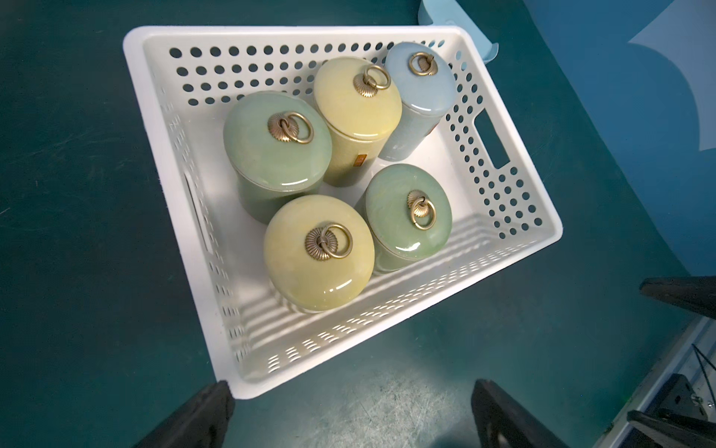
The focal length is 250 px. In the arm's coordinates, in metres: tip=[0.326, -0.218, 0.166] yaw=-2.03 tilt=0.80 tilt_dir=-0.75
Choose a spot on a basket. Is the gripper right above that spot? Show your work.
Basket: at (348, 333)
Where the gripper would land: (319, 359)
Offset right in the picture ≈ 0.023 m
Offset up in the picture ≈ 0.015 m
Picture right, in the arm's axes = (cos(yaw), sin(yaw)) = (cos(-2.03), sin(-2.03)) = (-0.443, -0.896)
Picture up, in the arm's axes = (-sin(yaw), cos(yaw)) = (0.896, -0.443)
Move = offset right × picture right + offset up × picture up = 0.023 × (-0.443, -0.896) + 0.015 × (0.896, -0.443) = (0.003, -0.027) m
Goal = tip + move = (0.326, -0.218) + (0.003, -0.027) = (0.329, -0.245) m
Length of the move = √(0.003² + (-0.027)²) = 0.027 m
Lined up (within 0.02 m)? 0.027 ≥ 0.02, so no
